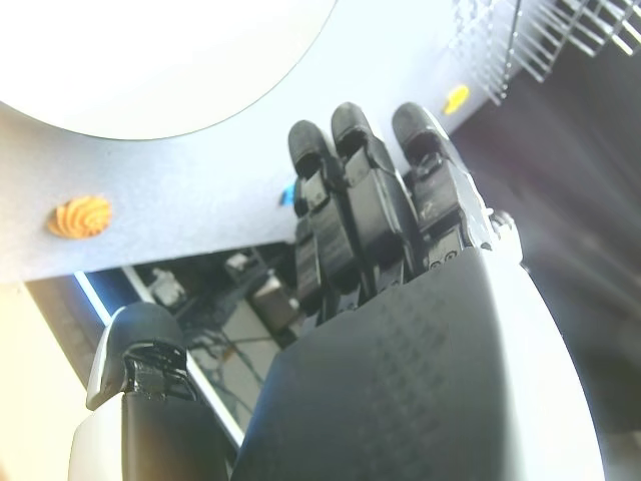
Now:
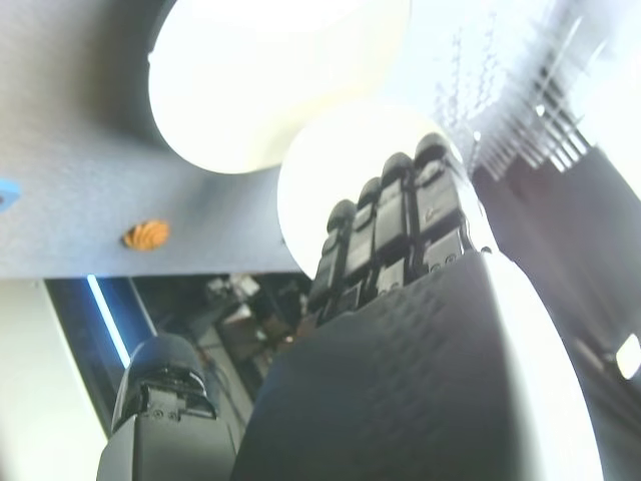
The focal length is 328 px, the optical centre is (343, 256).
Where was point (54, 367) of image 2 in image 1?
[49, 375]
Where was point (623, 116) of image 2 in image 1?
out of view
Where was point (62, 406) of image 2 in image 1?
[63, 416]
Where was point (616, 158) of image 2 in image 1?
out of view
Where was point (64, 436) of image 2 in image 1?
[69, 448]
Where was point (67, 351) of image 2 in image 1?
[61, 356]
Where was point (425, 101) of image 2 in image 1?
out of view
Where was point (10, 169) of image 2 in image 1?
out of view
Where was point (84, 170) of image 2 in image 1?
out of view
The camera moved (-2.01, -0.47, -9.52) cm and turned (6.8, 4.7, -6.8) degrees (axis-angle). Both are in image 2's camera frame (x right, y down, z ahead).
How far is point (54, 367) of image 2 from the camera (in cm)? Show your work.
Match in image 1: (49, 375)
Lens distortion: small
Without the rotation = (49, 375) rotated by (-6.8, -4.7, 6.8) degrees = (-37, 391)
Parallax in x = -37 - 54 = -91 px
Pixels from centre = -37 - 343 = -380 px
Depth = (focal length * move right - pixels from centre * move ahead) / parallax = (328 * (-2.01) - (-380) * (-9.52)) / (-91) = (-659.28 - 3617.6) / (-91) = -4276.88 / (-91) = 47.0 cm
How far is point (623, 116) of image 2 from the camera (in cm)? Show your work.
Match in image 1: out of view, so can't triangulate
Depth by eye: about 43.7 cm
